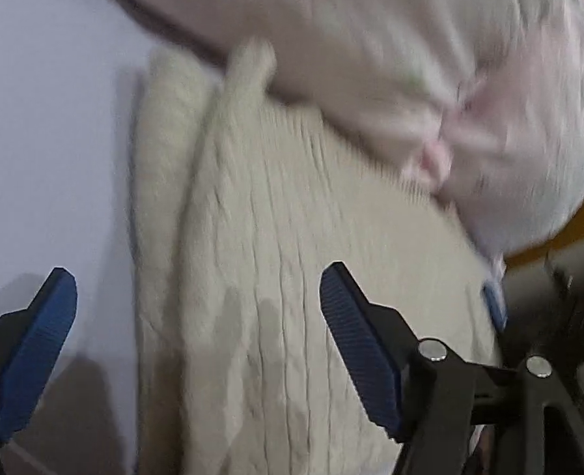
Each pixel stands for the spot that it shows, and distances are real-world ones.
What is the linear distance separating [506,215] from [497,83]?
0.673 feet

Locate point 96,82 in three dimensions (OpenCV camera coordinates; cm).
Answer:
(-8.1, -6.4, 14.5)

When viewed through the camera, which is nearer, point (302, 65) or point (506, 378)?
point (506, 378)

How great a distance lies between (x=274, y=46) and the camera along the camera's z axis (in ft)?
0.71

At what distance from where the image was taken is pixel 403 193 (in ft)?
1.25

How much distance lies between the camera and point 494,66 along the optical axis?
311 mm

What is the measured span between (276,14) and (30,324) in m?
0.19

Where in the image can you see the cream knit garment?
(286,264)

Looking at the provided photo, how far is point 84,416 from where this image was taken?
105mm

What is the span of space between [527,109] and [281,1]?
32.4 centimetres

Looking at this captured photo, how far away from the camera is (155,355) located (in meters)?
0.13

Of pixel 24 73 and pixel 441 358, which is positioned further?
pixel 24 73

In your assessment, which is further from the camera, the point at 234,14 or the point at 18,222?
the point at 234,14

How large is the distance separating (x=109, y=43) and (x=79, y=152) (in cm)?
6.7

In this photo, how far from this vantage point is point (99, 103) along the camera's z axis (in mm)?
143

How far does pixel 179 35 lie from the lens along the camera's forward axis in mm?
202

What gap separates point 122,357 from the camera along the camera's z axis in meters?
0.12

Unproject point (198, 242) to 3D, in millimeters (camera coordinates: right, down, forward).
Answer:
(-34, 2, 144)
